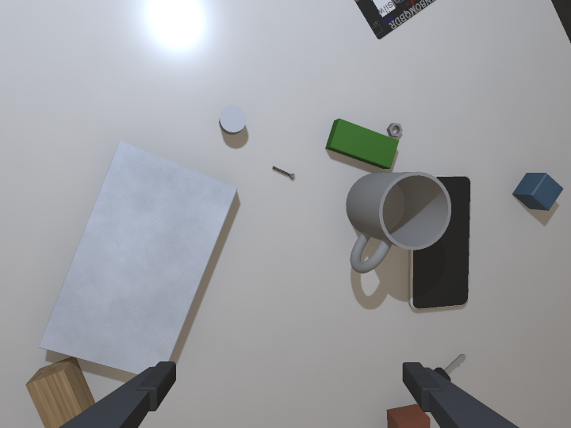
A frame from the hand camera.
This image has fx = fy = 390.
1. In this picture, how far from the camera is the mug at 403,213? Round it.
41 centimeters
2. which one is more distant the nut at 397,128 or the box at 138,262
The nut
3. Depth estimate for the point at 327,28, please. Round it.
38 centimeters
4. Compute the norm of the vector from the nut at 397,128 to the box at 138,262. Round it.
28 centimeters
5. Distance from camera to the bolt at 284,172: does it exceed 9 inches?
Yep
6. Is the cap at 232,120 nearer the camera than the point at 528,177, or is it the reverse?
The cap at 232,120
